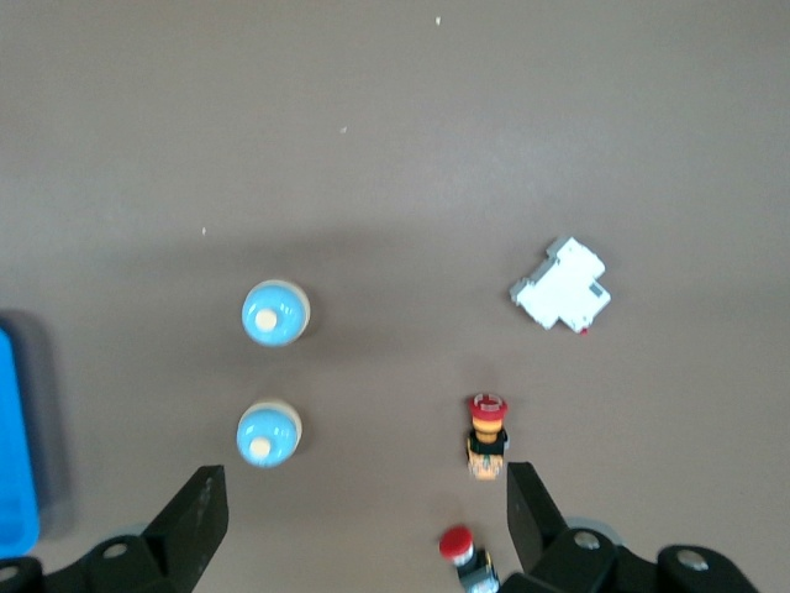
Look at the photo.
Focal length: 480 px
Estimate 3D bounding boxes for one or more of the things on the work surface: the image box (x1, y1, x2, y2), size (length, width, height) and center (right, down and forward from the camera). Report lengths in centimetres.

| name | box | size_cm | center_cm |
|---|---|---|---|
| small toy figure | [242, 279, 311, 347] | [5.8, 5.8, 4.5] | [-11.0, 1.4, 45.5] |
| blue and white knob | [237, 400, 302, 468] | [5.7, 5.6, 4.3] | [-12.3, 13.6, 47.8] |

